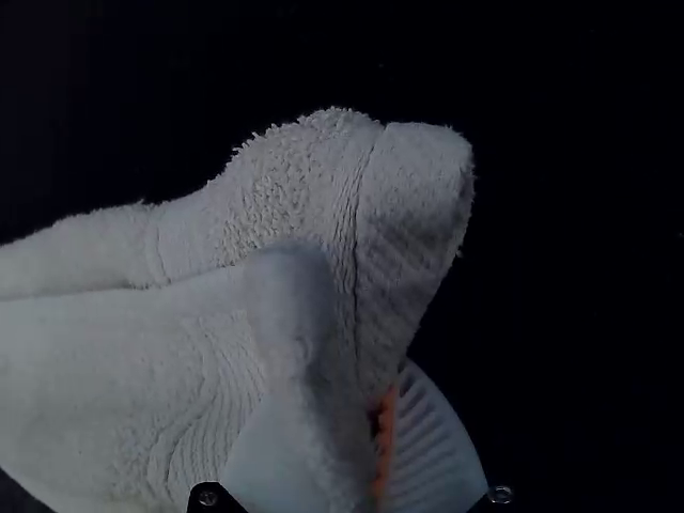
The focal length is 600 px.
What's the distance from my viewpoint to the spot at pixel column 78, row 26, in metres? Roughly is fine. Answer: 0.26
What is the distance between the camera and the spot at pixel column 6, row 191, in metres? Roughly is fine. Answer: 0.28
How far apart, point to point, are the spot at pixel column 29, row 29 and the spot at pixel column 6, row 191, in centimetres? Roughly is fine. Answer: 11
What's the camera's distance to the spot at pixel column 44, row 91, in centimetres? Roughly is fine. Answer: 27
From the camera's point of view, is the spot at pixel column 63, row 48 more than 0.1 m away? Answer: yes
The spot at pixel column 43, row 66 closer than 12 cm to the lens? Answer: no
